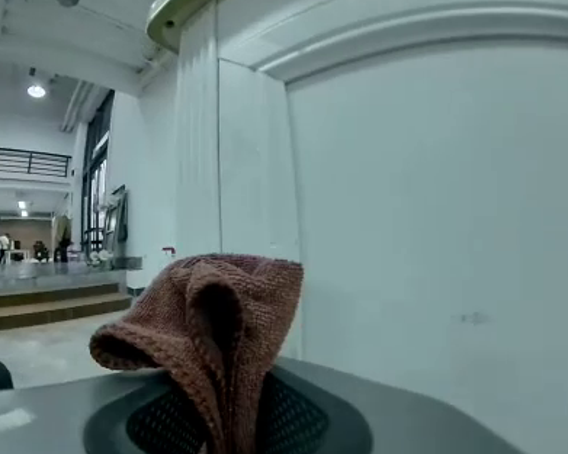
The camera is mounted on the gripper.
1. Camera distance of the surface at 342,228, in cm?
10.6 centimeters.
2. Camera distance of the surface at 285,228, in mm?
116 millimeters.
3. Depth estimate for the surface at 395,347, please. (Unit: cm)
9.0 centimeters.
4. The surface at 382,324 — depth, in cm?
9.4 centimeters.
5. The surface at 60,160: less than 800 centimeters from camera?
Yep.
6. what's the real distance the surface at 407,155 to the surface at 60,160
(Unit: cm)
786.7 centimeters.
